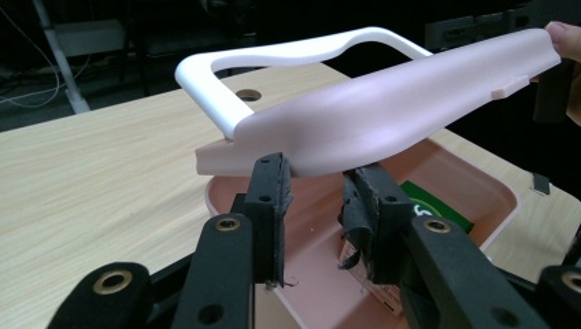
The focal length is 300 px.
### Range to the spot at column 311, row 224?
34.6 cm.

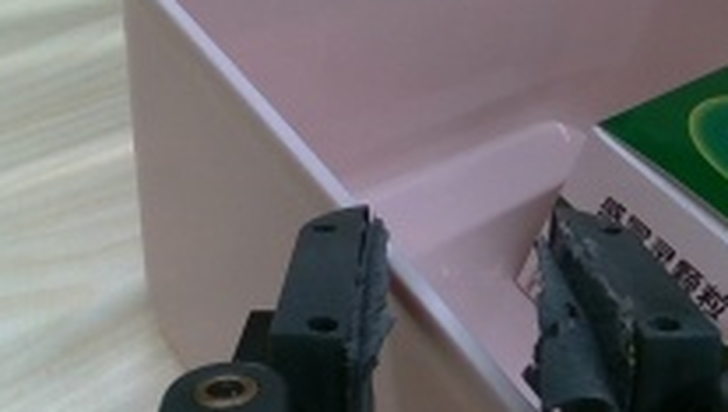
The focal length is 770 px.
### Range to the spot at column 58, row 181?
27.4 cm.

